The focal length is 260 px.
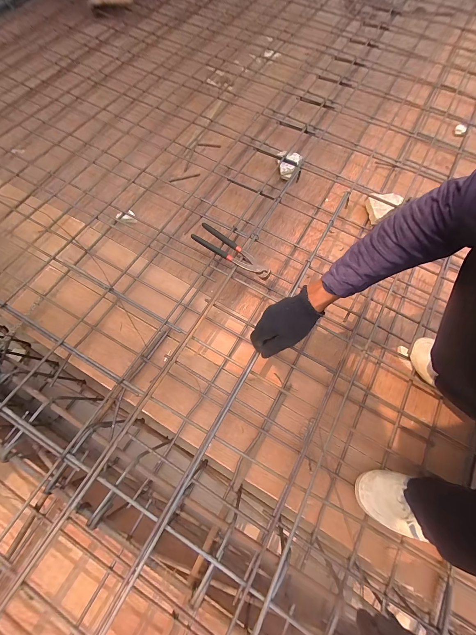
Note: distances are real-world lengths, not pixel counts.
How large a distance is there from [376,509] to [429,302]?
0.480 metres

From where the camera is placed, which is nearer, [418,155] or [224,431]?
[224,431]

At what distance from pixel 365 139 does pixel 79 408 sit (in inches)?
47.13

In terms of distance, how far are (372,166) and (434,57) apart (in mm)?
773

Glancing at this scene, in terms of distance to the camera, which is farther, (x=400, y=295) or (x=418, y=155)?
(x=418, y=155)

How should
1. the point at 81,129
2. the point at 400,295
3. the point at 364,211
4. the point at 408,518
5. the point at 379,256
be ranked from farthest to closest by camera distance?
the point at 81,129 → the point at 364,211 → the point at 400,295 → the point at 408,518 → the point at 379,256

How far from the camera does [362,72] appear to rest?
99.6cm

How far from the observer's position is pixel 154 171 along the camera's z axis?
2.591ft

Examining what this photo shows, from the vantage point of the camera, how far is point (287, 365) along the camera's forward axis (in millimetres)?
575

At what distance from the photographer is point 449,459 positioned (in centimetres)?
52.0

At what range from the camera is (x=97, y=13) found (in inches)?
44.86

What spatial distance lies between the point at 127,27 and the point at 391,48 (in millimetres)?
1119

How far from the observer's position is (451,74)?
1.037 meters

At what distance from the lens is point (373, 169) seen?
827 millimetres

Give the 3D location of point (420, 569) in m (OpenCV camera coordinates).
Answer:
(0.329, 0.454, 0.465)

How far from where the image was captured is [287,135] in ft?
2.752

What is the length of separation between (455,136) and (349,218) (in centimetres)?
62.6

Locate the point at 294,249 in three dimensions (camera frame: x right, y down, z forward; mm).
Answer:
(154, -184, 699)

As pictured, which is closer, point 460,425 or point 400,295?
point 460,425

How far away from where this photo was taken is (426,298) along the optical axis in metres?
0.665

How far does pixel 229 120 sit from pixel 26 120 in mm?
679

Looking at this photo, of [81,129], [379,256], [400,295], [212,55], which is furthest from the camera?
[212,55]

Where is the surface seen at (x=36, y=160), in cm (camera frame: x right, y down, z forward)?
(-62.5, -48.6, 79.9)
